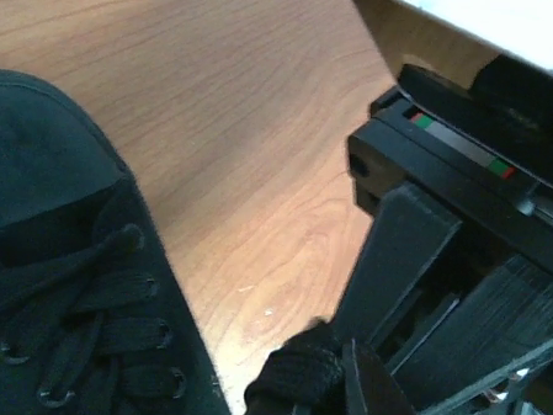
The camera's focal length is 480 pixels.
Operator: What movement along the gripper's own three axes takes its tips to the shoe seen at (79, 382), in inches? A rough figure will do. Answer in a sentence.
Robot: In the tool frame, the shoe seen at (79, 382) is offset from the fingertips by 3 in left, 1 in down and 1 in forward.
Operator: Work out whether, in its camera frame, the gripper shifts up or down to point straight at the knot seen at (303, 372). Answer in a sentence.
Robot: In the gripper's camera frame, the direction toward the knot seen at (303, 372) is up.
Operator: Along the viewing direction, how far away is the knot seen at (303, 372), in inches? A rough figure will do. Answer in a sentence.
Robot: The image puts the knot seen at (303, 372) at a depth of 3 in.
